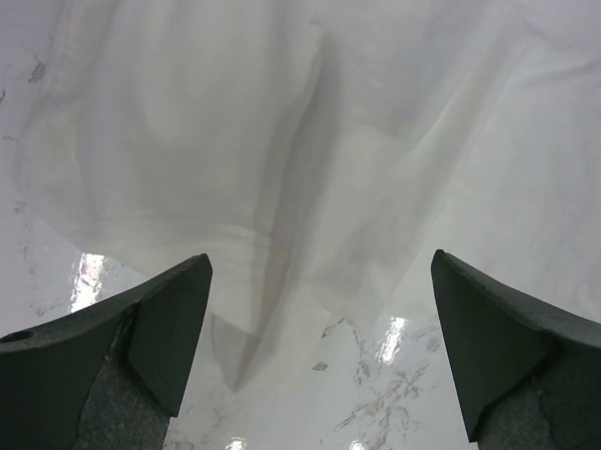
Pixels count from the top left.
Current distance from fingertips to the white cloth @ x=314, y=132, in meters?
around 0.118 m

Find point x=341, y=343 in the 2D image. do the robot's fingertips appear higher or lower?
higher

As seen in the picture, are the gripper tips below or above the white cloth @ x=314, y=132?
below

